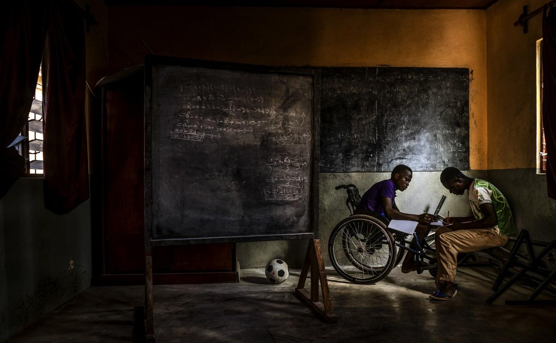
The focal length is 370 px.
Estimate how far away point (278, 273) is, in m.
4.02
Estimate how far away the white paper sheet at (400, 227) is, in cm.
402.7
